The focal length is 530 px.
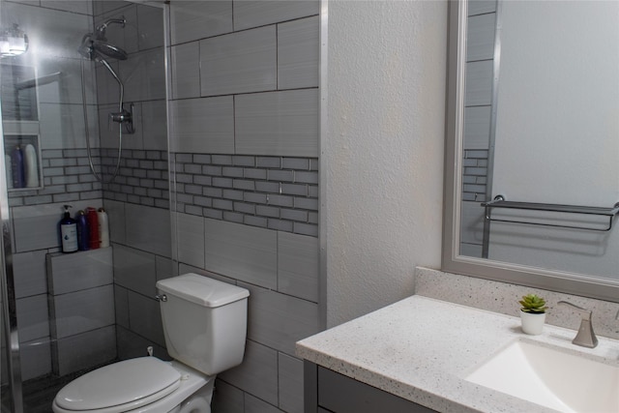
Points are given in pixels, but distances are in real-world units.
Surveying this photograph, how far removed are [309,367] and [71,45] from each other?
1674 mm

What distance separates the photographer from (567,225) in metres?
1.35

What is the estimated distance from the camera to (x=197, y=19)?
2.16 metres

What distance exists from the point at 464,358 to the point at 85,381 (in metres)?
1.42

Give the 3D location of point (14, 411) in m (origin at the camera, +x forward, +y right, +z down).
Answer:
(2.03, -1.13, 0.78)

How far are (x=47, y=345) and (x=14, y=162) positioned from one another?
0.75m

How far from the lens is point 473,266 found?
1492 mm

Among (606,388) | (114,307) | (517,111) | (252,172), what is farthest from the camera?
(114,307)

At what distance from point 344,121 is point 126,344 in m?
1.50

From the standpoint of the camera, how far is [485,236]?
1496 millimetres

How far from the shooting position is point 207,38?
83.7 inches

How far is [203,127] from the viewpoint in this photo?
220cm

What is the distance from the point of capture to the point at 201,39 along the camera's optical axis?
2154 mm

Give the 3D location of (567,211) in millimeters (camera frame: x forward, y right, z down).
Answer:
(1349, 656, 12)

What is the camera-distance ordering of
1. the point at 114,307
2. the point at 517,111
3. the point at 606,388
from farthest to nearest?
the point at 114,307
the point at 517,111
the point at 606,388

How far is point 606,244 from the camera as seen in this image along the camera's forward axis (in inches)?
50.3

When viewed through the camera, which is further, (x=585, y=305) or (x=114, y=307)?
(x=114, y=307)

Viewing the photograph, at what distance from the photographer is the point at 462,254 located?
60.1 inches

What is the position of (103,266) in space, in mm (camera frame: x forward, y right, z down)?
(2355, -914, 267)

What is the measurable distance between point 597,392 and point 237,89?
1511 millimetres

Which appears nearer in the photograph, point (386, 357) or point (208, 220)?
point (386, 357)

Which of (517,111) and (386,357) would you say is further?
(517,111)

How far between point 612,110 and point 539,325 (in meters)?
0.54
